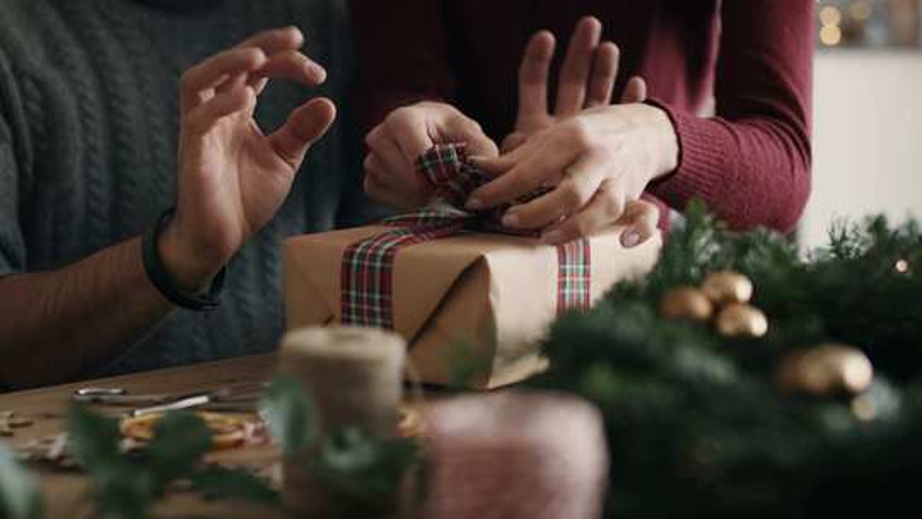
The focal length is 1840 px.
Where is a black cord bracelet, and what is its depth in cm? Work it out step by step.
Position in the image: (166, 279)
Edges: (144, 234), (207, 311)
Size in the image = √((207 - 144)² + (311 - 234)²) = 99 px
Real size ≈ 8.1 cm
Distance = focal length × real size / size in the image = 1840 × 8.1 / 99 = 150.5 cm
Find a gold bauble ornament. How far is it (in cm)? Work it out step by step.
Position in the image: (827, 371)
Edges: (779, 371), (873, 371)
Size in the image = 873 - 779 = 94 px
Real size ≈ 5.1 cm
Distance = focal length × real size / size in the image = 1840 × 5.1 / 94 = 99.8 cm
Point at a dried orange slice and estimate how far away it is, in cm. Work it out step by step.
Position in the image: (212, 420)
Edges: (122, 425), (253, 429)
Size in the image = √((253 - 122)² + (429 - 425)²) = 131 px
Real size ≈ 8.4 cm
Distance = focal length × real size / size in the image = 1840 × 8.4 / 131 = 118.0 cm
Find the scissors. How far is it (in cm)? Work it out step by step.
Position in the image: (168, 398)
Edges: (72, 398), (260, 393)
Size in the image = √((260 - 72)² + (398 - 393)²) = 188 px
Real size ≈ 13.3 cm
Distance = focal length × real size / size in the image = 1840 × 13.3 / 188 = 130.2 cm
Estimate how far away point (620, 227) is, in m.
1.401
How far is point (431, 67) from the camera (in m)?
1.804
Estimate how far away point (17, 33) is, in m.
1.692
